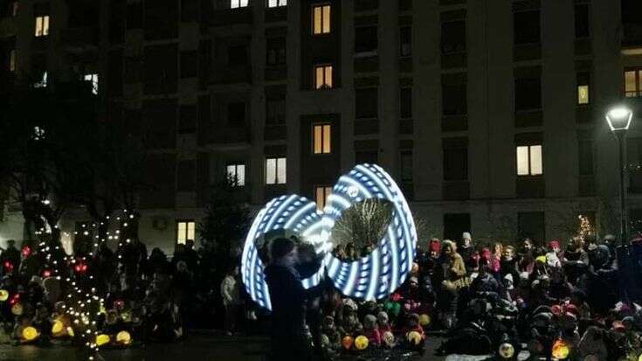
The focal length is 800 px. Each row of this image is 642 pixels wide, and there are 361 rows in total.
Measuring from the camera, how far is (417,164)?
38.9 metres

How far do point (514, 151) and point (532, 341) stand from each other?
23774 millimetres

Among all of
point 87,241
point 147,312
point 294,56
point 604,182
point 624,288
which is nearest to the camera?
point 624,288

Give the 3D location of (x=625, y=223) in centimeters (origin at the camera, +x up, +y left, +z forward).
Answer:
(-98, -695, 1817)

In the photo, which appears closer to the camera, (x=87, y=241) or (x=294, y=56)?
(x=87, y=241)

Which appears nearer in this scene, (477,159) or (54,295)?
(54,295)

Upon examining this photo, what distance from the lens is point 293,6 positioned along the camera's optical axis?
139 feet

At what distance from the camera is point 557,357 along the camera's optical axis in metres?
14.1

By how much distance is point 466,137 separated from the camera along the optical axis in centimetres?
3800

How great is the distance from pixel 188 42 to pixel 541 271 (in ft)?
100

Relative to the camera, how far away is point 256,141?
4231 centimetres

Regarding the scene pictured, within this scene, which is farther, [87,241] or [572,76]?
[572,76]

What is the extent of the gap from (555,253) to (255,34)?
26.0m

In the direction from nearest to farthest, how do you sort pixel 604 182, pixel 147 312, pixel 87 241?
pixel 147 312 < pixel 87 241 < pixel 604 182

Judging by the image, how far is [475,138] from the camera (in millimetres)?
37844

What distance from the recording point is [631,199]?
3484cm

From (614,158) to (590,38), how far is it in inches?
220

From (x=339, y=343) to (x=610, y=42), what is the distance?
81.8ft

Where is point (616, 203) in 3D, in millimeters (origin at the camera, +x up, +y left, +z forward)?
(-971, -12620, 34094)

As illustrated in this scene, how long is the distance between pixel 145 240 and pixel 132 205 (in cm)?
463

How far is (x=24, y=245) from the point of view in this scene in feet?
89.4

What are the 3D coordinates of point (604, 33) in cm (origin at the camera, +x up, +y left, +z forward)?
(665, -1283, 3616)

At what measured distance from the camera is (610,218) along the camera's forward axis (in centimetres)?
3209
